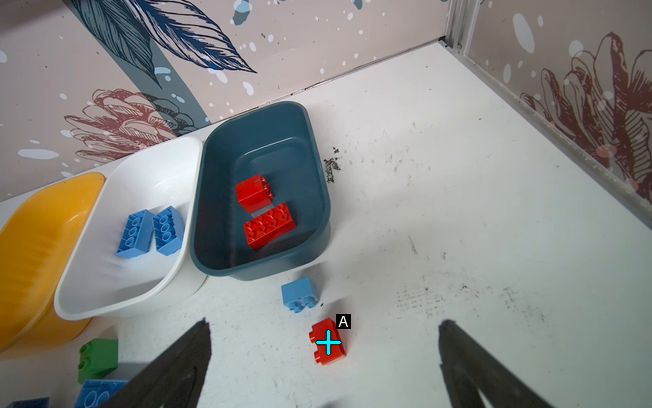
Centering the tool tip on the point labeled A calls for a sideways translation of 5 millimetres right.
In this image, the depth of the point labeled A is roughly 208 millimetres.
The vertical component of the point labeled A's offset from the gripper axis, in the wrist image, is 115 millimetres down.
